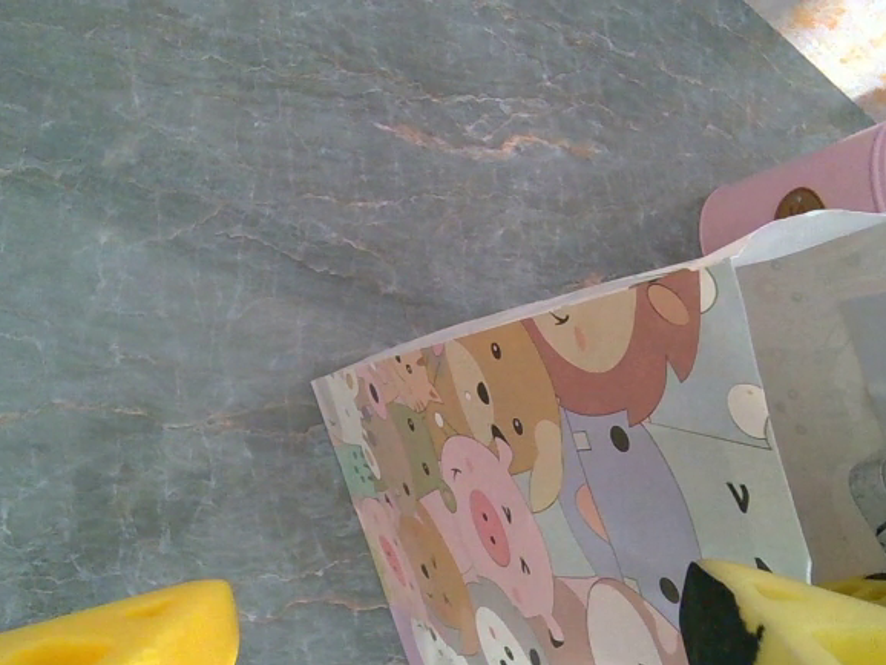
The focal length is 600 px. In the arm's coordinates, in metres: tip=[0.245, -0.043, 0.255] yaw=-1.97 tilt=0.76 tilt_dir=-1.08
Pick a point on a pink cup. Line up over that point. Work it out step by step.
Pink cup: pixel (860, 175)
Spot straight below the gripper: (212, 489)
Error right in the image ≈ 0.369 m
Error up in the image ≈ 0.189 m
Image right, in the arm's axes = (cos(yaw), sin(yaw)) = (cos(-1.97), sin(-1.97)) = (-0.389, -0.921)
Image up, in the arm's axes = (-sin(yaw), cos(yaw)) = (0.921, -0.389)
Move = error right · image right + error up · image up = 0.369 · (-0.389, -0.921) + 0.189 · (0.921, -0.389) = (0.031, -0.413) m
Goal = tip + move = (0.245, -0.043) + (0.031, -0.413) = (0.276, -0.456) m
Distance to move = √(0.031² + (-0.413)²) = 0.414 m
Lined up before moving (within 0.02 m)? 0.414 ≥ 0.02, so no
